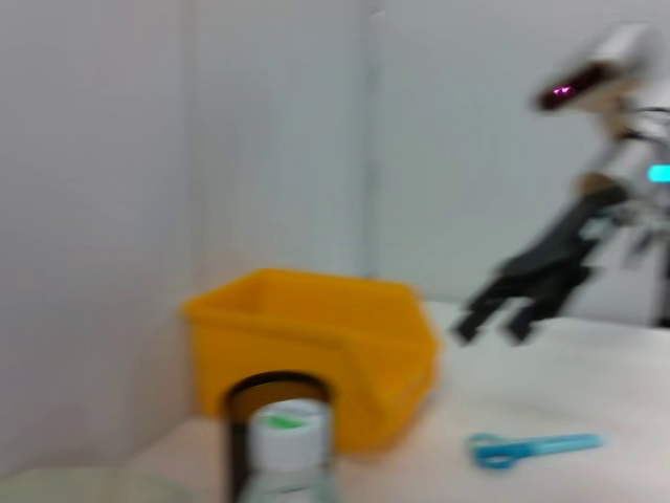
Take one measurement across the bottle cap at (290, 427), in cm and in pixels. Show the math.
Real span ≈ 3.2 cm
Endpoints: (290, 400), (290, 471)
Apparent span = 471 - 400 = 71 px
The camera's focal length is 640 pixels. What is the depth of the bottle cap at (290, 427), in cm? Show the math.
Distance = focal length · real span / apparent span = 640 · 3.2 / 71 = 28.8 cm
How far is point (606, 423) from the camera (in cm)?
60.0
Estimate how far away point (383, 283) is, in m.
0.65
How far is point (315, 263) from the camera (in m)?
0.82
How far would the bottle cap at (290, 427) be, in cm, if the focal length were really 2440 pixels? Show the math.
Distance = focal length · real span / apparent span = 2440 · 3.2 / 71 = 110.0 cm
